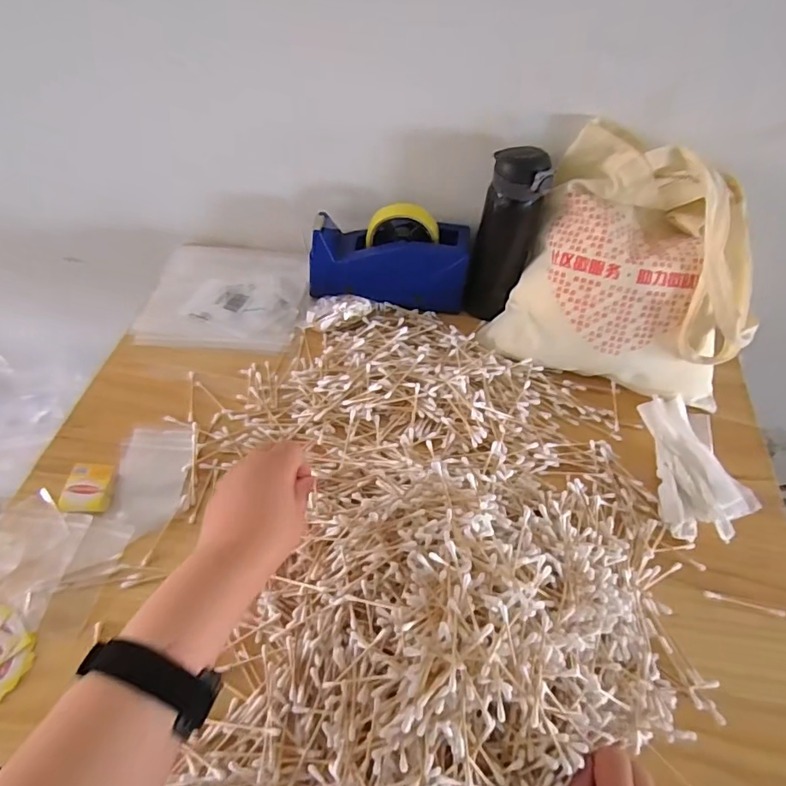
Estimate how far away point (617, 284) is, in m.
0.502
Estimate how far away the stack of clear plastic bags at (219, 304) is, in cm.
69.3
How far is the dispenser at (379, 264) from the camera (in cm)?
66.3
